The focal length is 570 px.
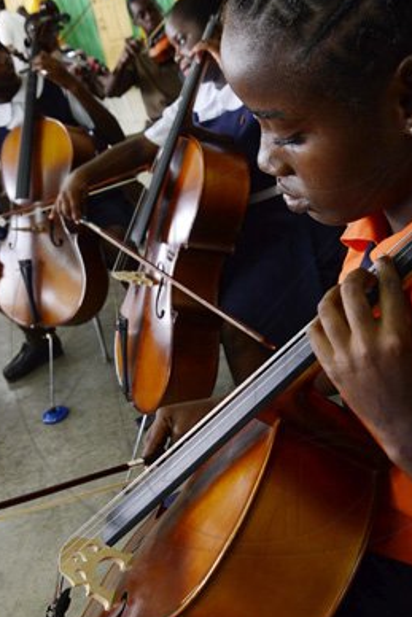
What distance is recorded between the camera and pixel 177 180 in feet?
5.45

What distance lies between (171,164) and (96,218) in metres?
0.61

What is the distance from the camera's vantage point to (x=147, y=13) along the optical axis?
4159mm

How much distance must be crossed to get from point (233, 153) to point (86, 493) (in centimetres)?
110

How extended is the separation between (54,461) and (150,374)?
70cm

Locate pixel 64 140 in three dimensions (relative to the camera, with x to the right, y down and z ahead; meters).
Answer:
(-0.51, -0.61, 2.15)

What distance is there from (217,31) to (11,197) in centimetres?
101

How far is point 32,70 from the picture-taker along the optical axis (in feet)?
7.54

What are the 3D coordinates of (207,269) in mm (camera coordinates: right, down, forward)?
(6, -108, 1617)

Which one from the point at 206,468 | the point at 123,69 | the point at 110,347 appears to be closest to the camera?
the point at 206,468

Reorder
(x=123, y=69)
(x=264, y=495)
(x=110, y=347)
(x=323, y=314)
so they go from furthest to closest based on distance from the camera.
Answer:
(x=123, y=69) > (x=110, y=347) > (x=264, y=495) > (x=323, y=314)

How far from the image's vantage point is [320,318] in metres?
0.56

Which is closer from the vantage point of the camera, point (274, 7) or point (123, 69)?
point (274, 7)

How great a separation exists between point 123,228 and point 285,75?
1685 mm

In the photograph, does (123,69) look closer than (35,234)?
No

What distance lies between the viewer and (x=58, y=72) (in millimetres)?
2270

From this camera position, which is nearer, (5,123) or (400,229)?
(400,229)

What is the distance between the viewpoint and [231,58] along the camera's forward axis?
0.61m

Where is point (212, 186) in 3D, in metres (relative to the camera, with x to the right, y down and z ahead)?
(0.02, -0.32, 1.54)

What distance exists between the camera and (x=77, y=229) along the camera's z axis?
200 centimetres

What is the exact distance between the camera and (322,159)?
593 mm

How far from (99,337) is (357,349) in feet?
7.22

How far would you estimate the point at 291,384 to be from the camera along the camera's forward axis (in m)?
0.67
